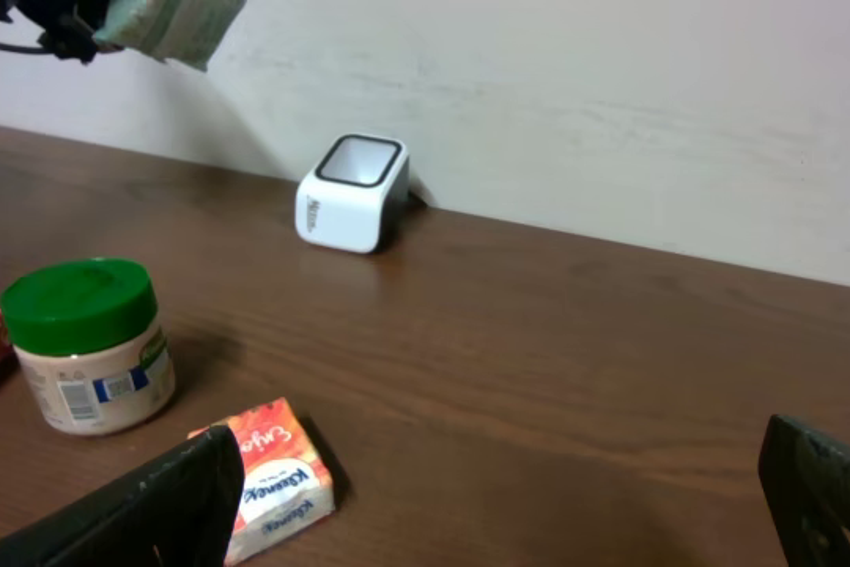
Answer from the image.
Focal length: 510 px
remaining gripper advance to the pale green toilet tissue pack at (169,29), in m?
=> Only counting the approach direction, the pale green toilet tissue pack at (169,29) is forward of the fingertip plane by 0.356 meters.
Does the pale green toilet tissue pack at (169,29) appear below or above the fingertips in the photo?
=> The pale green toilet tissue pack at (169,29) appears above the fingertips in the photo.
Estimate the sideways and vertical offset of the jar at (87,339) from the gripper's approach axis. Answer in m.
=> To center the jar at (87,339) on the tool axis, the gripper moves 0.205 meters left and 0.061 meters down.
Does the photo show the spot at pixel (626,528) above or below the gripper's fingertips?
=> The spot at pixel (626,528) appears below the gripper's fingertips in the photo.
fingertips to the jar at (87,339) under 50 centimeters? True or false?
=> true
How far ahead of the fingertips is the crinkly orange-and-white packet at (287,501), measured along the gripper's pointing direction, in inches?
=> The approach depth from the fingertips to the crinkly orange-and-white packet at (287,501) is about 3.9 inches.
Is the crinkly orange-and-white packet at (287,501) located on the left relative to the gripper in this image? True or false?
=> true
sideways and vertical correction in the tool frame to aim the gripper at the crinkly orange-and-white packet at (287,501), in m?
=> The alignment correction needed for the crinkly orange-and-white packet at (287,501) in the gripper frame is 0.097 meters left and 0.120 meters down.
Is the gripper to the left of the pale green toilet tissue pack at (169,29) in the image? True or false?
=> false
